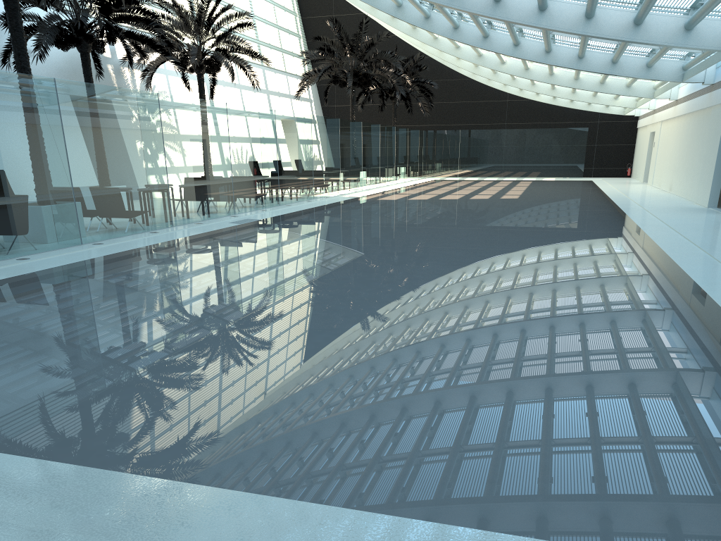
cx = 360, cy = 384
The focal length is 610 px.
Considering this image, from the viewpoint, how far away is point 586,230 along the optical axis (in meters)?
12.5

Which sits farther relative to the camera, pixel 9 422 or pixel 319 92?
pixel 319 92

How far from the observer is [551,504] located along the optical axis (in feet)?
9.37

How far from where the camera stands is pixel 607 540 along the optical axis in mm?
2583

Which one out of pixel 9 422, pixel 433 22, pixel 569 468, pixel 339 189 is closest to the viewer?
pixel 569 468

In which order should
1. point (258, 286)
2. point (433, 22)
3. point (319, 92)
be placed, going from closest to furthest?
point (258, 286) → point (433, 22) → point (319, 92)

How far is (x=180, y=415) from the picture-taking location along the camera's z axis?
3856 millimetres

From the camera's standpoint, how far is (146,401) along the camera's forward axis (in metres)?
4.07

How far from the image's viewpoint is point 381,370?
4.61 m

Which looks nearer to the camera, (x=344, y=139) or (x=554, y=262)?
(x=554, y=262)

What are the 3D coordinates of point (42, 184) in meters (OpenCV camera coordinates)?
(-5.11, -3.21, 9.86)

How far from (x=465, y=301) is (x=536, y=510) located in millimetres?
4210

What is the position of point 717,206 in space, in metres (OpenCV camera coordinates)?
(9.64, -4.83, 16.59)

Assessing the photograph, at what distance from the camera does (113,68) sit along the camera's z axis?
20820 millimetres

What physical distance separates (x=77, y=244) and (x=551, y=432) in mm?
9735

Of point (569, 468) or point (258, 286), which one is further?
point (258, 286)

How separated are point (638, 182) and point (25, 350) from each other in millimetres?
31577

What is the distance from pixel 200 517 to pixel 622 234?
11.3 metres

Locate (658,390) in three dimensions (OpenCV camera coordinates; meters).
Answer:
(2.03, 0.04, 4.19)

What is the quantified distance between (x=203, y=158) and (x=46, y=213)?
202 inches

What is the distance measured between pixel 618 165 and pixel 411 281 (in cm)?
3277

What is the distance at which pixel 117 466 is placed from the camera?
3229 mm

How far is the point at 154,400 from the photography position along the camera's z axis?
161 inches
